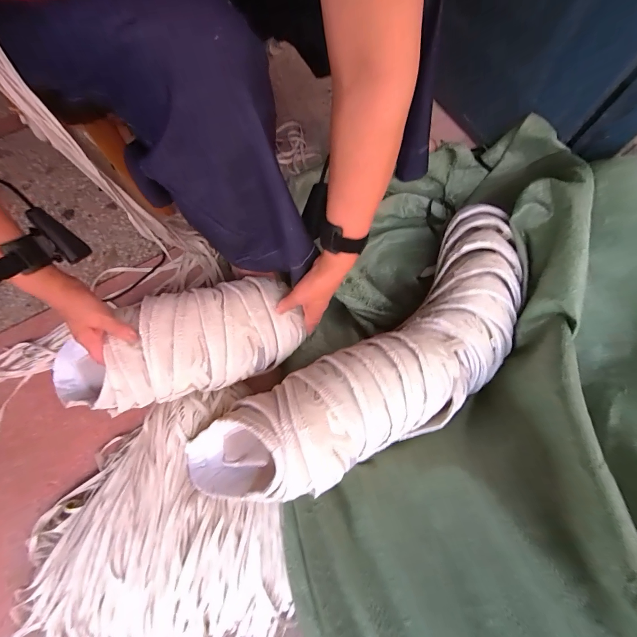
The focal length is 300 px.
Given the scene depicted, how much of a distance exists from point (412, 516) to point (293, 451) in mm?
172

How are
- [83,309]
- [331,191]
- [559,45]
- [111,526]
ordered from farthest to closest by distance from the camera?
1. [559,45]
2. [111,526]
3. [83,309]
4. [331,191]

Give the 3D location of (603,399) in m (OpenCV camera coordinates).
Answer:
(0.368, 0.104, 0.386)

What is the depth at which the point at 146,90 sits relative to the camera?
194 mm

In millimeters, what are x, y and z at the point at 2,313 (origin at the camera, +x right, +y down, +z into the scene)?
(-648, -10, 612)

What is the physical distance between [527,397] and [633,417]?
0.11 meters

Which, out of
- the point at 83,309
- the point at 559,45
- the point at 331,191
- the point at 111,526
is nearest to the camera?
the point at 331,191

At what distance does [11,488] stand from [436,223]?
935 mm

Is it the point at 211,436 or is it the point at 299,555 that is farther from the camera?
the point at 211,436

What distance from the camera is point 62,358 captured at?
1.736 feet

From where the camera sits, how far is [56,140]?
0.32 meters

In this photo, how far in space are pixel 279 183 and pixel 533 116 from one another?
59.4 cm

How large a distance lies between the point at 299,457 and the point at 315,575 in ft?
0.52

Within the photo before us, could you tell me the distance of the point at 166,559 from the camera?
0.40m

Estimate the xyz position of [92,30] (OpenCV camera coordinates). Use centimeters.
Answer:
(-14.1, -18.0, 18.7)

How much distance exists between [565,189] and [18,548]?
1.03 meters

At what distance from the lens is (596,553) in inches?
9.80

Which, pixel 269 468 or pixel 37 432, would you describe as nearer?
pixel 269 468

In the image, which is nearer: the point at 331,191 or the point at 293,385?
the point at 331,191

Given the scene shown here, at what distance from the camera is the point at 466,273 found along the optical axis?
45.7 cm

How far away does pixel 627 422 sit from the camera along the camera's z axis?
356 mm

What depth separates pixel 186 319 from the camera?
1.342 feet

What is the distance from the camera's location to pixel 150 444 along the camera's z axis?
451 mm
